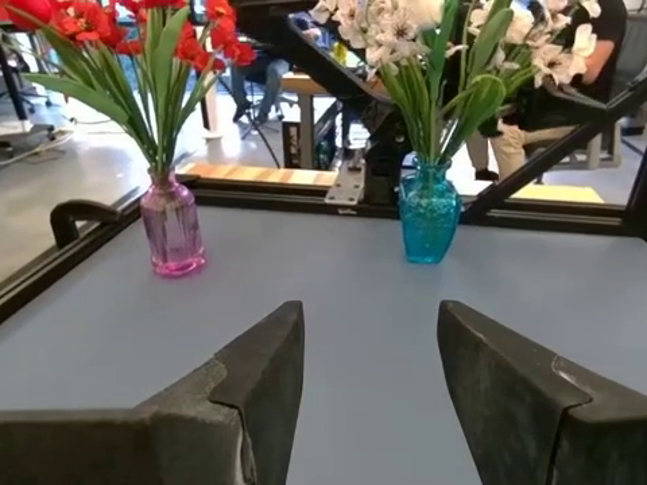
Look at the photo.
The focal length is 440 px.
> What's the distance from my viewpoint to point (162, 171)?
The range from the camera to point (162, 171) is 48.3 cm.
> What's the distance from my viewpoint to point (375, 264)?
The range from the camera to point (375, 264) is 54.4 cm.
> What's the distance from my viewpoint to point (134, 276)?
The range from the camera to point (134, 276) is 52.9 cm.
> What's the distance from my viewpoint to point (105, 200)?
The range from the camera to point (105, 200) is 288.5 cm.
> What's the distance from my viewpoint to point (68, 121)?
The range from the camera to point (68, 121) is 434.6 cm.
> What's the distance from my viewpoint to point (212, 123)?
The range from the camera to point (212, 123) is 391.3 cm.
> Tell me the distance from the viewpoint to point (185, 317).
From the look of it, point (185, 317) is 45.9 cm from the camera.
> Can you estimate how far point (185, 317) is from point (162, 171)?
The distance from point (162, 171) to point (185, 317) is 16.1 cm.
